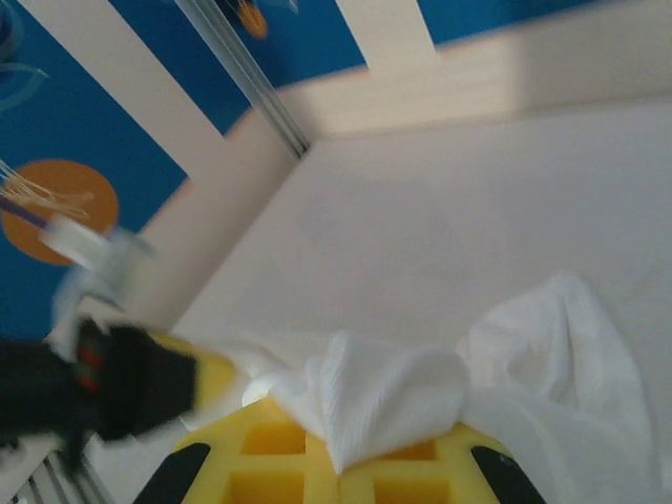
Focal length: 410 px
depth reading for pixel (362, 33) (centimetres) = 62
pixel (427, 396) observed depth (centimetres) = 8
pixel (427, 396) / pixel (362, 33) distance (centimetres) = 65
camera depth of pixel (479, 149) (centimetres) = 59
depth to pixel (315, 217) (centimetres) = 69
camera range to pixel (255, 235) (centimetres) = 76
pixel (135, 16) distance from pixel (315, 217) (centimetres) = 44
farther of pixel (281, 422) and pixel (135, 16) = pixel (135, 16)
